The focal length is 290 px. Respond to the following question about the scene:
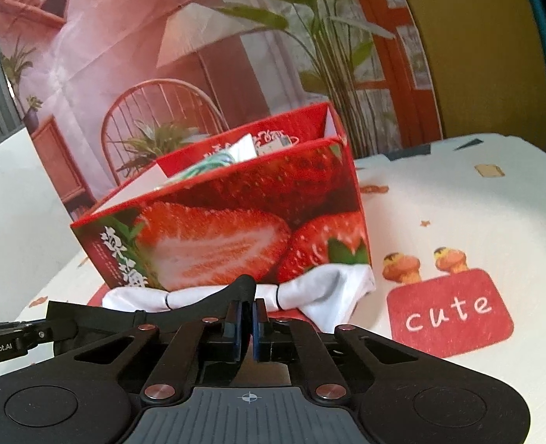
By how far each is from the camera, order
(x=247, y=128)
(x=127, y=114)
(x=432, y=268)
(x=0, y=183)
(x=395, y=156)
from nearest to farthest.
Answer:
(x=432, y=268) → (x=247, y=128) → (x=395, y=156) → (x=127, y=114) → (x=0, y=183)

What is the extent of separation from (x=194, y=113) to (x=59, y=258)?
3.076 feet

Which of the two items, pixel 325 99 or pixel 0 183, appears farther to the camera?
pixel 0 183

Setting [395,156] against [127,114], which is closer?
[395,156]

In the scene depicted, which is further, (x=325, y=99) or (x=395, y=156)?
(x=325, y=99)

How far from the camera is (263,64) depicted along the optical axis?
0.60 meters

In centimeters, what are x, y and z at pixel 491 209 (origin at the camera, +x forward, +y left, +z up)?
(26.0, -24.7, 1.8)

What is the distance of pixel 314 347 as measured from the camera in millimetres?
77

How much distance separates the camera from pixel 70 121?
2.395 feet

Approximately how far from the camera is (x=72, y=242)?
1.08m

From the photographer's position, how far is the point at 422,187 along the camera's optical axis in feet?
1.16

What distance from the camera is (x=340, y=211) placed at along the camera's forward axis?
0.22m

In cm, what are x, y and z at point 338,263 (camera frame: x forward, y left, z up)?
(24.4, -5.6, -3.5)

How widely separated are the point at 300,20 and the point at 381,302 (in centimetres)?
59.2

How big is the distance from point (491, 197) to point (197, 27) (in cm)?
67.3

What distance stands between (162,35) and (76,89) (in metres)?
0.34

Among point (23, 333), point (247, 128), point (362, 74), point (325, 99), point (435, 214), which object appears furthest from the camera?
point (325, 99)

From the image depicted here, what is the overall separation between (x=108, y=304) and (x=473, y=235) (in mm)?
392

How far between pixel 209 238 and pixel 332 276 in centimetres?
11.0

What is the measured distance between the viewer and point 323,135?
409 millimetres

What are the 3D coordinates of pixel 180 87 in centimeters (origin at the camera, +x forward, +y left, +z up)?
(64.8, 22.2, 34.0)

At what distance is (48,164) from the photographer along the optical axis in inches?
32.48

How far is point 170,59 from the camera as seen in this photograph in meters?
0.61
